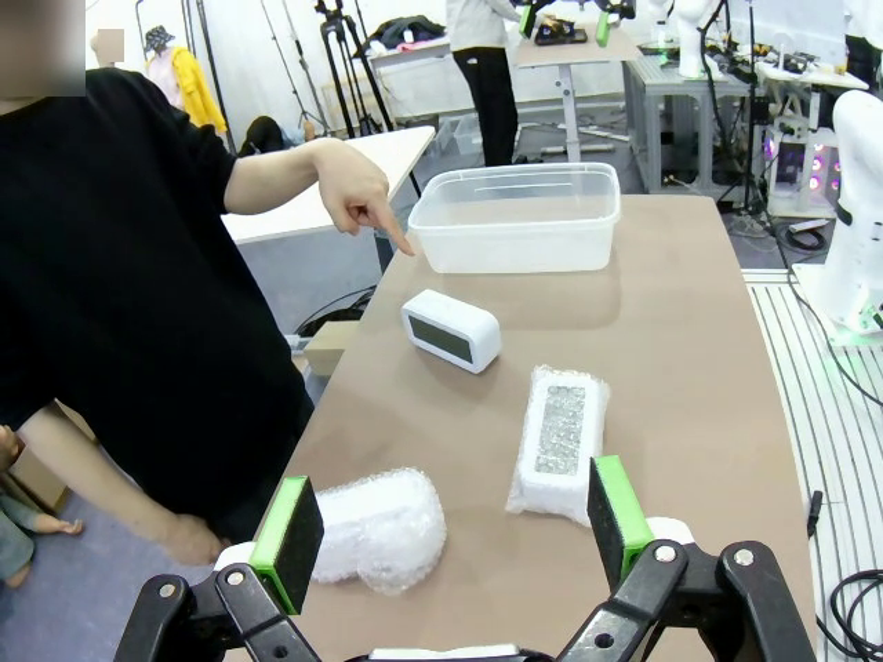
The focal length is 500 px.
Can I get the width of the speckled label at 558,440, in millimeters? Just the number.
42
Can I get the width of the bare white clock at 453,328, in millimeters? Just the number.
82
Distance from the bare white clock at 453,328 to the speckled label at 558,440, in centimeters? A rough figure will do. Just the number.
20
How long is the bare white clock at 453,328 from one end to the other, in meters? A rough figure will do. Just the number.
0.14
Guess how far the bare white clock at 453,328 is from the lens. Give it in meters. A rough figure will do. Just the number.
0.61
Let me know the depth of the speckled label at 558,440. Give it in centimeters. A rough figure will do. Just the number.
48
